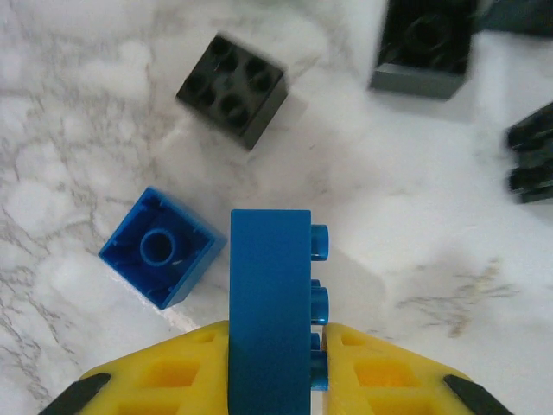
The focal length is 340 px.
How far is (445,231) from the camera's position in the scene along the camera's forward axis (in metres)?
0.13

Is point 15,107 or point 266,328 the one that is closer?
point 266,328

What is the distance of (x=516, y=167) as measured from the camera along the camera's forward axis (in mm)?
127

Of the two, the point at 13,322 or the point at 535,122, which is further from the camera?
the point at 13,322

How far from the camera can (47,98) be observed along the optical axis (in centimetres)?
15.6

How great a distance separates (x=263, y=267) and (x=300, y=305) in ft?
0.04

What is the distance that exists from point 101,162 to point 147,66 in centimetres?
4.8

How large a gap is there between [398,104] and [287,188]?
0.06 metres

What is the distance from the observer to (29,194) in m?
0.15

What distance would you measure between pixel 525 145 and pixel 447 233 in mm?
40

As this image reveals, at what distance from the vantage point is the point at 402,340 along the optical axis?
0.421 ft

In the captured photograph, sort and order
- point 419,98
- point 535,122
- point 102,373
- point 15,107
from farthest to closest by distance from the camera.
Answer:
point 15,107
point 419,98
point 535,122
point 102,373

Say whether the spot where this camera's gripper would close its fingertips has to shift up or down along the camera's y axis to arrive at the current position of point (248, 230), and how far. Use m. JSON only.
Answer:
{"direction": "up", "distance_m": 0.031}

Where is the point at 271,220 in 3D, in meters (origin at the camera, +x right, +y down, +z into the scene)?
(-0.001, 0.002, 0.080)

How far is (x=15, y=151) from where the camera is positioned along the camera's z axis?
0.15 meters

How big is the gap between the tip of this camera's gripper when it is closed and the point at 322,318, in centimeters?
1.6

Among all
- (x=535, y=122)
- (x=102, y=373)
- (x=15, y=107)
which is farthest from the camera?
(x=15, y=107)

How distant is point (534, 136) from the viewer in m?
0.11

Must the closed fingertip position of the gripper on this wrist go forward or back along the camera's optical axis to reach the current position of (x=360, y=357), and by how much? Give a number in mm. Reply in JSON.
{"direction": "back", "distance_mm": 23}

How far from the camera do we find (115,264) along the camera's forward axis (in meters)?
0.12

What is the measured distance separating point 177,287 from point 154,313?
32 millimetres

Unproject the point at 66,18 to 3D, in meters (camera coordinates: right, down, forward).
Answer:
(-0.100, -0.091, 0.160)

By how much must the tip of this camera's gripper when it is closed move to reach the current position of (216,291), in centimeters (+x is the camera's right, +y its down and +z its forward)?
(-2.5, -0.3, 4.5)

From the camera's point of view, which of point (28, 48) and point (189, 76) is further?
point (28, 48)

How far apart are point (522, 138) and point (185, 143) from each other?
0.425 ft

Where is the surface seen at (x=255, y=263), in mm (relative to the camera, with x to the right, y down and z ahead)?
(-5, 12, 79)

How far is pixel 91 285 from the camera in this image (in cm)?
14.4
